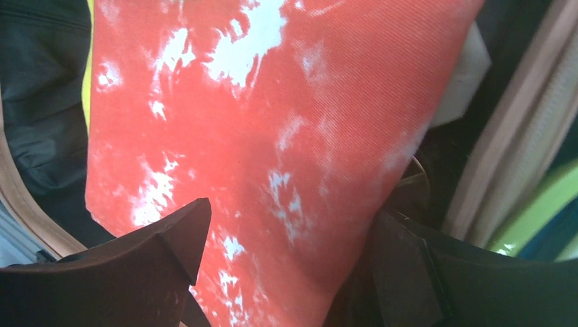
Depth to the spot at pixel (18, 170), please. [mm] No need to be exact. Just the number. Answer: 311
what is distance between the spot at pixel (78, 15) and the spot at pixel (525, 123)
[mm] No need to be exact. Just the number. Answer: 390
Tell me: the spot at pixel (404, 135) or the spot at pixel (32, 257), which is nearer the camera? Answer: spot at pixel (404, 135)
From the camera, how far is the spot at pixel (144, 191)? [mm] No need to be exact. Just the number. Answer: 240
